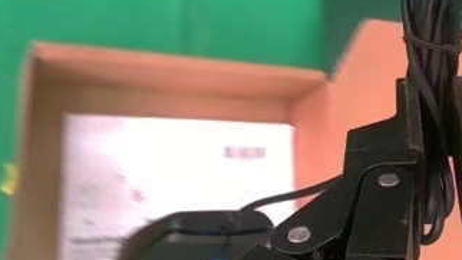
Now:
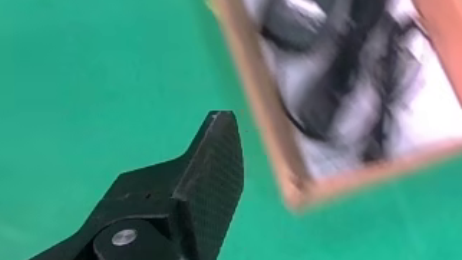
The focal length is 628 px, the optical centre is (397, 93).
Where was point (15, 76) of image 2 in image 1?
out of view
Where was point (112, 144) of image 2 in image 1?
out of view
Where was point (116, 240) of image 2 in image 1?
on the gripper
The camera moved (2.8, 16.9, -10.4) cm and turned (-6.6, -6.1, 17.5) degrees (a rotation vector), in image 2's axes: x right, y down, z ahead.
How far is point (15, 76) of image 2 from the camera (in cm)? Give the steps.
In image 1: out of view, so can't triangulate
Estimated depth ~ 41.1 cm
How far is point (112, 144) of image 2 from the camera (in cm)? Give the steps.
In image 1: out of view, so can't triangulate
Estimated depth ~ 42.2 cm
